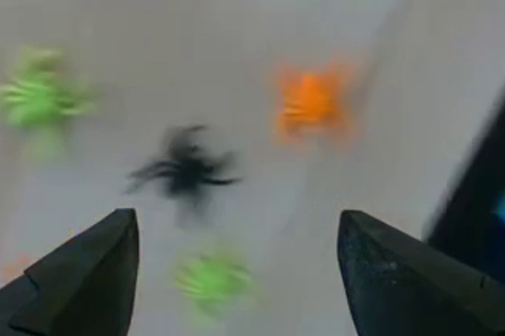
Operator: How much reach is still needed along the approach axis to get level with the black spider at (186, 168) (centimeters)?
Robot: Approx. 6.0 cm.
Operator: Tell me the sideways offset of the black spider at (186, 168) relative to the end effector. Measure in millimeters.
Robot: Just about 14 mm to the left.
